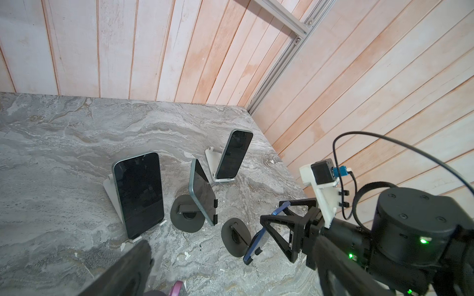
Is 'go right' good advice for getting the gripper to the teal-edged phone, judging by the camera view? no
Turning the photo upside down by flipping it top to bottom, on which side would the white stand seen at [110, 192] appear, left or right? left
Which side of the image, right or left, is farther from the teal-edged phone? right
